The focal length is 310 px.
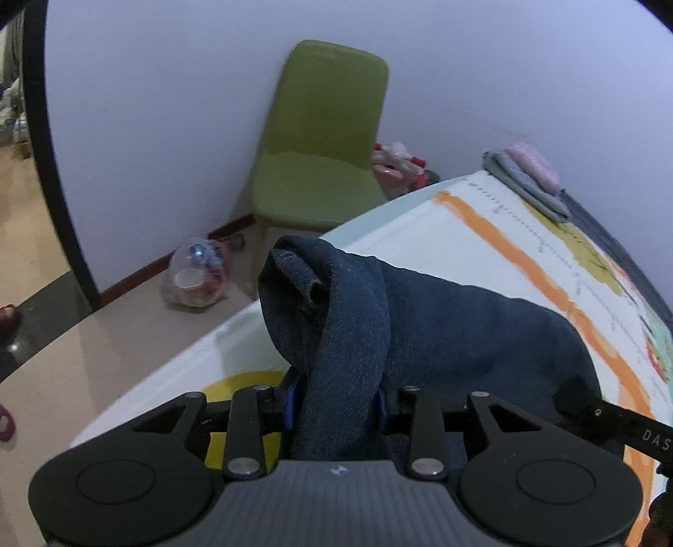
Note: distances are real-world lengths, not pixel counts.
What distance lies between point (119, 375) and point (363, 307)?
1064 millimetres

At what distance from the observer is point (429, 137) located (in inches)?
72.79

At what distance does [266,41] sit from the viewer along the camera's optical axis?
75.1 cm

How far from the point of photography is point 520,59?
4.009ft

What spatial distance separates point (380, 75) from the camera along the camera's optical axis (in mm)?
958

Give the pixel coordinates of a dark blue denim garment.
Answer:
(442, 320)

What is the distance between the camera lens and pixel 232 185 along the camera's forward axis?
1130 millimetres

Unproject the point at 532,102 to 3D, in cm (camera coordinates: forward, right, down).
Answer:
(134.9, 117.0, -115.2)

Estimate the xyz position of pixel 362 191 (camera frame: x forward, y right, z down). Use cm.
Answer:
(103.7, 8.5, -35.4)

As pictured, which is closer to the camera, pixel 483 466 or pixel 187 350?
pixel 483 466

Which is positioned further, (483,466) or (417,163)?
(417,163)

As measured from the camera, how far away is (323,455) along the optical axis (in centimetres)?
9.9

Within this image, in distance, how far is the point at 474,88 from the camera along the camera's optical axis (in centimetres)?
151.3

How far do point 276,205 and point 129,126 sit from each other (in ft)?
1.673

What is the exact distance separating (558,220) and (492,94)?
143.2 centimetres

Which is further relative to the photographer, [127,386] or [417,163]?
[417,163]

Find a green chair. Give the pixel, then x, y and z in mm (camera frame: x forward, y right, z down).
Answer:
(324,139), at (1072, -49, -578)

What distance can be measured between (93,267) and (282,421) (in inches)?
43.88

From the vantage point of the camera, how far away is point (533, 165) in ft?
2.045

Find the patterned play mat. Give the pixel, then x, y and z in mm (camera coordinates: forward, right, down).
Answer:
[496, 236], at (465, 262, -96)
